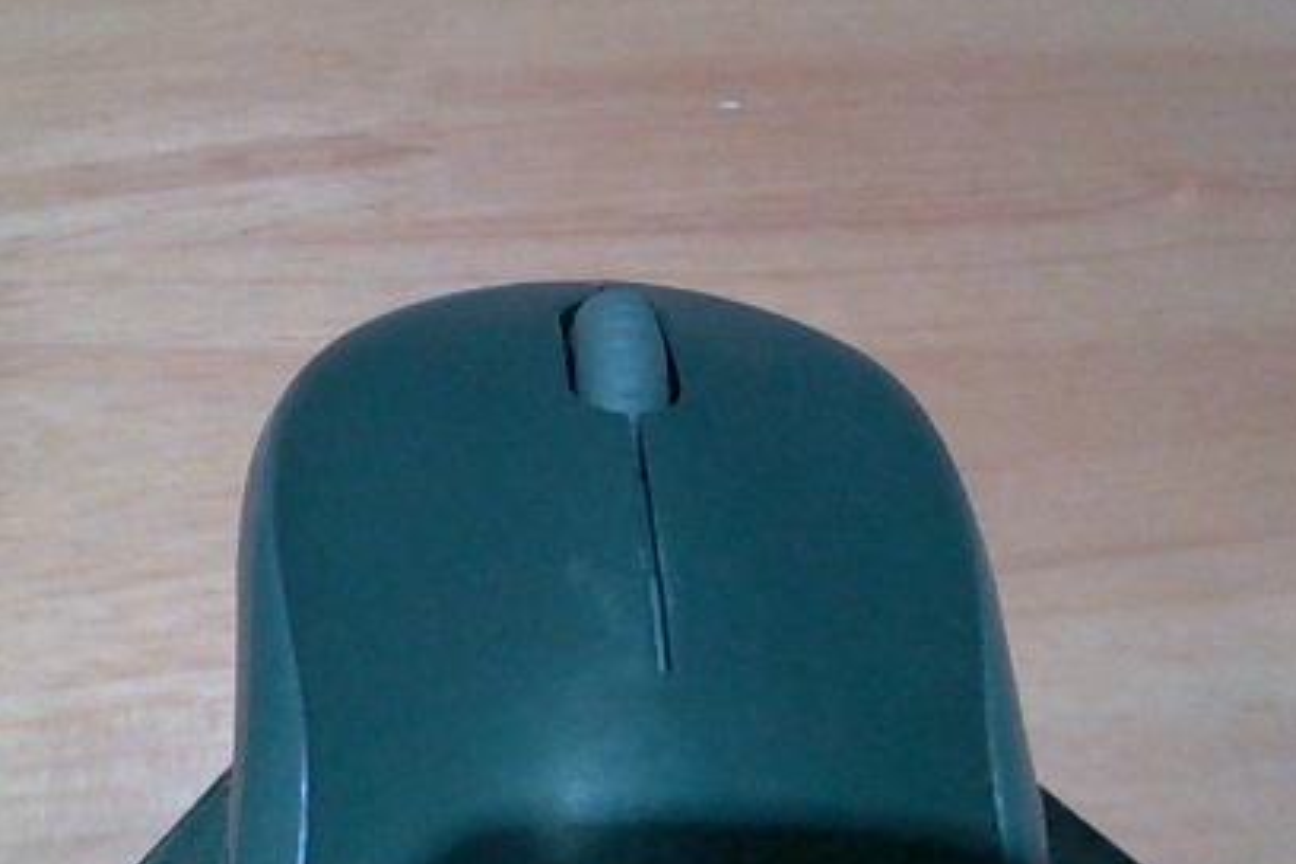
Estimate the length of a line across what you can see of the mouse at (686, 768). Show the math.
Real span ≈ 5.1 cm
Opposite edges: (233, 768), (1030, 768)
Span in pixels = 1030 − 233 = 797 px
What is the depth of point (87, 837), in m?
0.13
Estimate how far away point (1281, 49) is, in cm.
23.1
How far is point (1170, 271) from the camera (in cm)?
19.3
